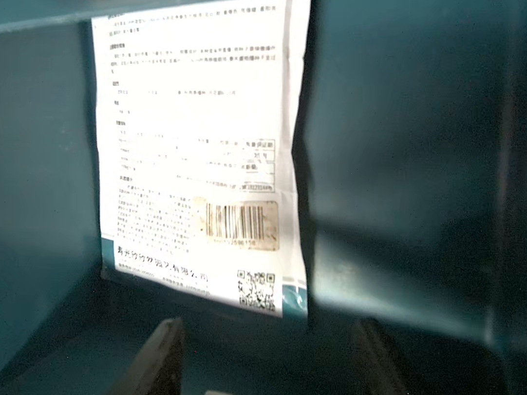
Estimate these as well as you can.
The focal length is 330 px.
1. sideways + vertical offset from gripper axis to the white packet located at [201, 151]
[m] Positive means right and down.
[-0.027, -0.027]
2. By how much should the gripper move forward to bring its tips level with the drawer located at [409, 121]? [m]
0.042
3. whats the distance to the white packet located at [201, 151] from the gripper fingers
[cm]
7.3
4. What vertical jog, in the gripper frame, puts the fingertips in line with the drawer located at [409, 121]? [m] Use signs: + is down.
-0.048
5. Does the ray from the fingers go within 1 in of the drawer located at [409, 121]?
no
